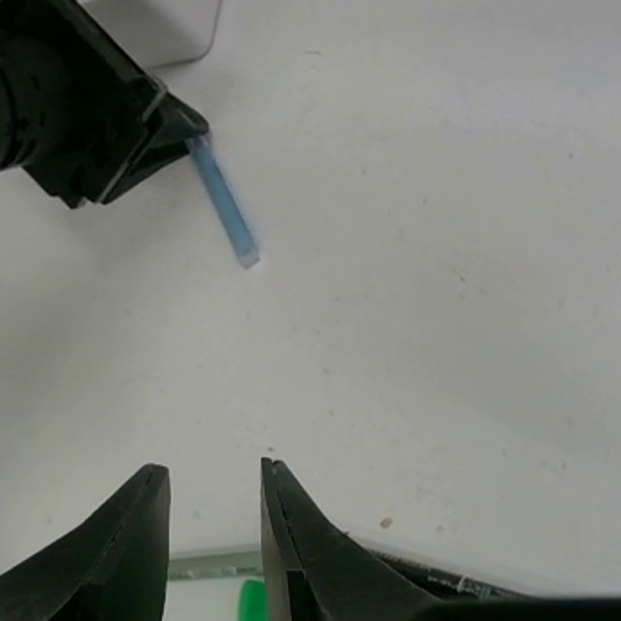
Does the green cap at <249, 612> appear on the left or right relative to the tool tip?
right

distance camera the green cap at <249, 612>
~333 mm

